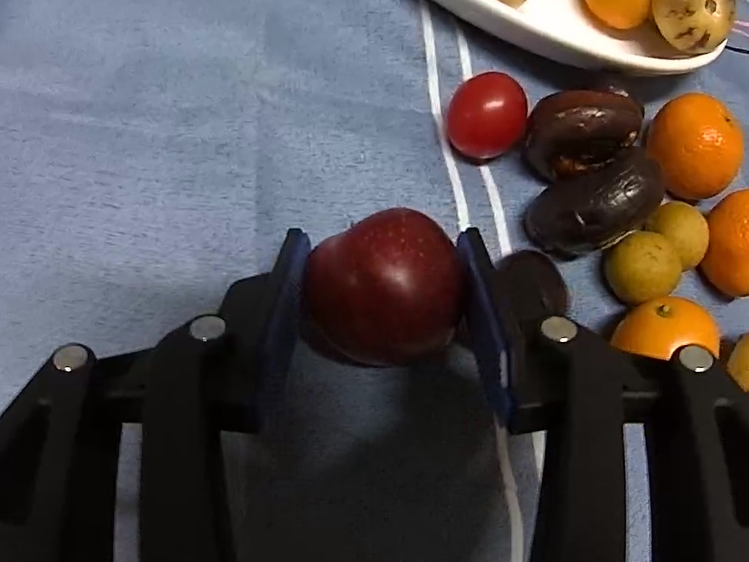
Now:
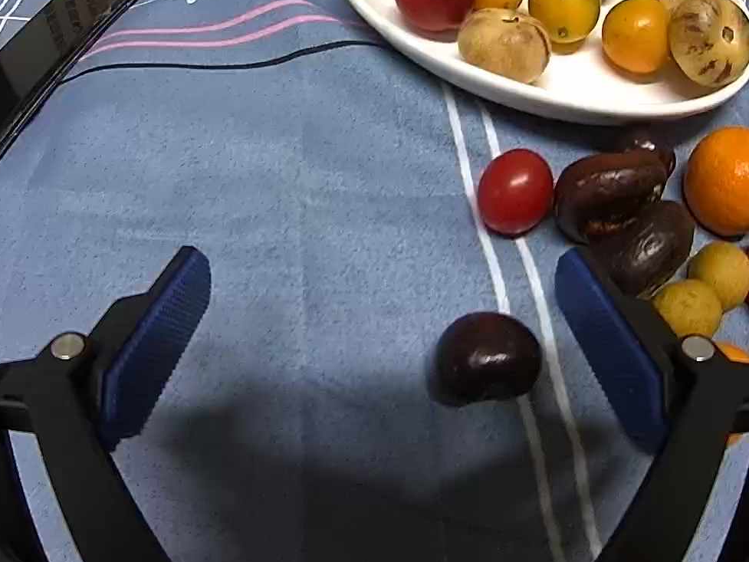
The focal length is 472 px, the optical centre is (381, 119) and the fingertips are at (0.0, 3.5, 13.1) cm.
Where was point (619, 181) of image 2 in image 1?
[599, 119]
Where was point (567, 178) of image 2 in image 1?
[545, 108]
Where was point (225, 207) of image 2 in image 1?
[174, 95]
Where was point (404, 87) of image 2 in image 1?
out of view
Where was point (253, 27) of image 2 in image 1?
out of view
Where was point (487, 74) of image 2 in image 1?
out of view
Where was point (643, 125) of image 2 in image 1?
[617, 74]
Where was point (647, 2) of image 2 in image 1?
out of view
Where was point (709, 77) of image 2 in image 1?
[685, 43]
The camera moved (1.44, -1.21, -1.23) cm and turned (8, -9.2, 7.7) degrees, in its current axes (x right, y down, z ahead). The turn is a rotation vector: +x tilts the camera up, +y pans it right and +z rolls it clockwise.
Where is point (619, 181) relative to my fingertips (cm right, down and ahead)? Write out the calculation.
Same point in image 1: (599, 119)
Lens distortion: large, but it mostly cancels out here
Corrected for the turn = (599, 119) rotated by (-8, 9.2, -7.7) degrees = (703, 151)
Parallax in x = 703 - 619 = 84 px
Pixels from centre = 703 - 381 = 322 px
Depth = (focal length · move right - pixels from centre · move ahead) / parallax = (472 · 1.44 - 322 · (-1.23)) / 84 = (679.68 - (-396.06)) / 84 = 1075.74 / 84 = 12.8 cm
Right of the camera ≈ 7.1 cm
Down from the camera ≈ 1.9 cm
Offset = (right, down, depth) - fingertips = (7.1, 1.9, 12.8) - (0.0, 3.5, 13.1) = (7.1, -1.6, -0.3) cm
Is that point where the fingertips would close? no
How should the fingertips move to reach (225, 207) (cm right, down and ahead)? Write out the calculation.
Same point in image 1: (174, 95)
Lens distortion: too large to triangulate
Estimated depth ≈ 17.0 cm
Right of the camera ≈ -5.9 cm
Down from the camera ≈ 3.3 cm
Offset = (right, down, depth) - fingertips = (-5.9, 3.3, 17.0) - (0.0, 3.5, 13.1) = (-5.9, -0.2, 3.9) cm
Is that point where the fingertips would close? no
